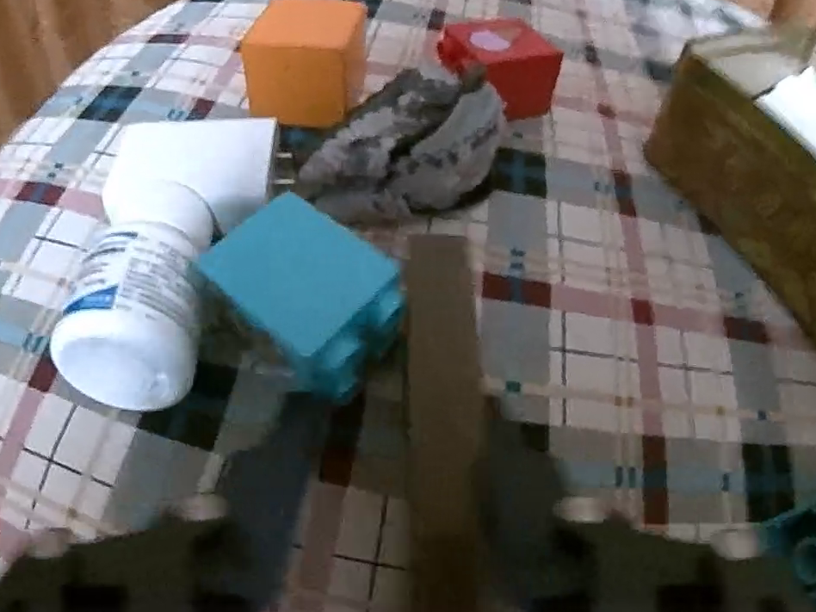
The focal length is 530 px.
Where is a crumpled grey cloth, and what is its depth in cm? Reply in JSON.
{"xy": [409, 146], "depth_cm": 14.5}
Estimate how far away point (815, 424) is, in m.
0.128
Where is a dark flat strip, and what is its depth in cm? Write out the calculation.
Location: (442, 378)
Edges: (407, 443), (484, 443)
Apparent span = 484 - 407 = 77 px
Real span ≈ 1.5 cm
Depth = focal length * real span / apparent span = 530 * 1.5 / 77 = 10.3 cm
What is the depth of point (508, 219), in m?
0.172
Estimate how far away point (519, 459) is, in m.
0.092
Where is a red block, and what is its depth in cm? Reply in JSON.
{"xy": [501, 58], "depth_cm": 17.8}
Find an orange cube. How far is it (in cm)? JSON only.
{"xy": [304, 58], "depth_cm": 17.0}
